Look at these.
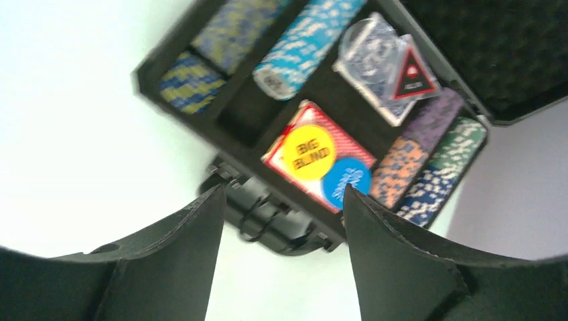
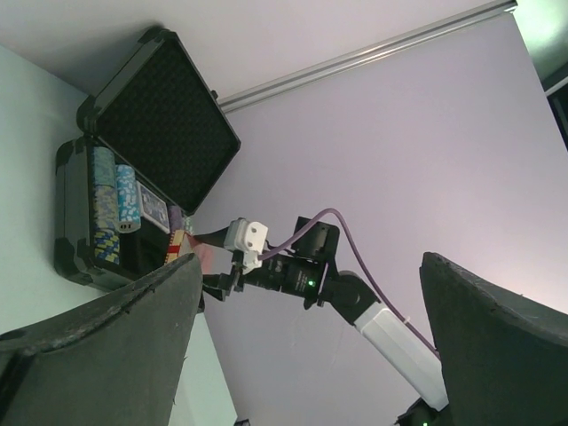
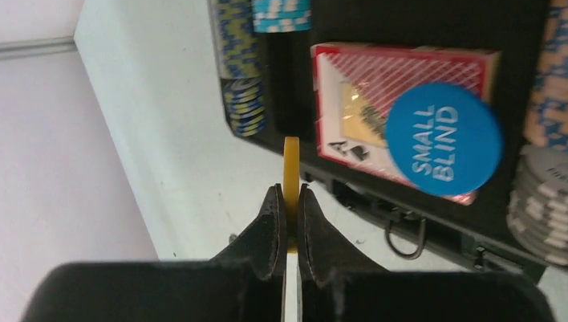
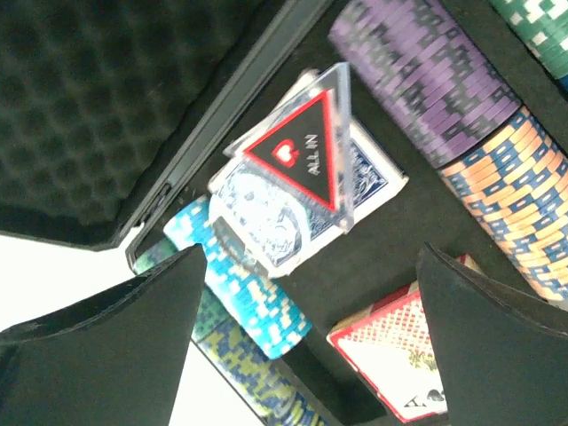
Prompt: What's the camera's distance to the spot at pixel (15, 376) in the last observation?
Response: ~59 mm

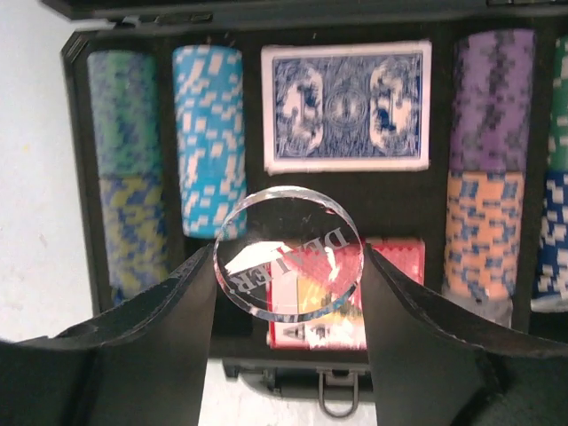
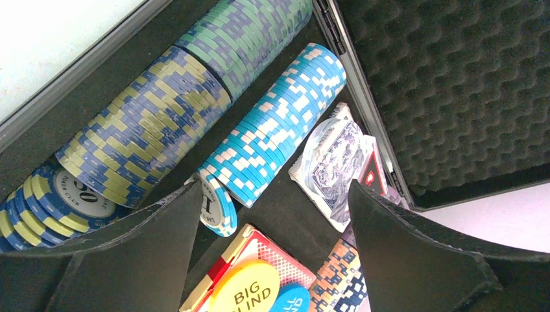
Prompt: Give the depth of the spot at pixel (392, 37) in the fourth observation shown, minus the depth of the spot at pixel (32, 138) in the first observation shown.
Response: -112 mm

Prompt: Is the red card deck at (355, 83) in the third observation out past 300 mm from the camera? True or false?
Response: False

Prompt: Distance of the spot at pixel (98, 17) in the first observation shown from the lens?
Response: ~247 mm

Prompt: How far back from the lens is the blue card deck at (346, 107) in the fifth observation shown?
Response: ~205 mm

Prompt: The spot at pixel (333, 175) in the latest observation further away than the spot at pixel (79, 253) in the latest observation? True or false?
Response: True

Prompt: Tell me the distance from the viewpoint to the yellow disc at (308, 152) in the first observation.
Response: ~255 mm

